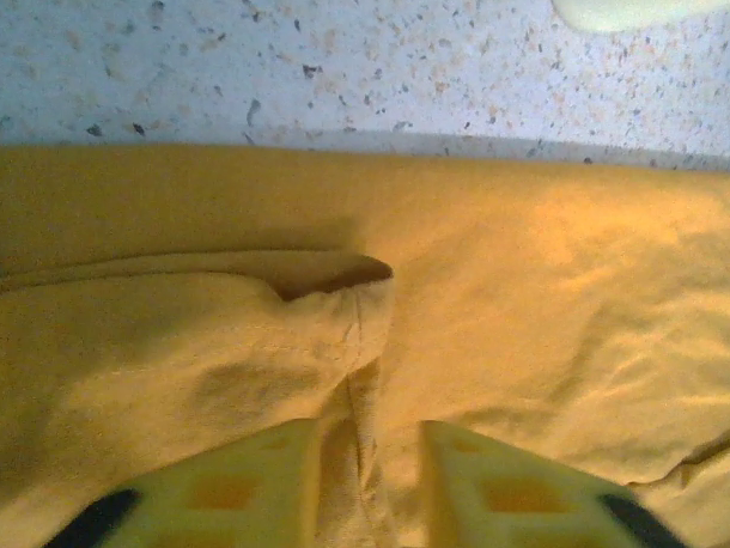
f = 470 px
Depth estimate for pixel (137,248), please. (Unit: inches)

About 4.1 inches from the camera.

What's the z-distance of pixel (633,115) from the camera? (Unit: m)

I'd estimate 0.176 meters.

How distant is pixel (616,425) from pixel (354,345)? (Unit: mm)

roughly 148 millimeters

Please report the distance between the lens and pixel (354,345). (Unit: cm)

Its depth is about 12.9 centimeters.

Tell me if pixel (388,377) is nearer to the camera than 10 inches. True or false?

true

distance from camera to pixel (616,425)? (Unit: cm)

Estimated at 20.7 centimeters.

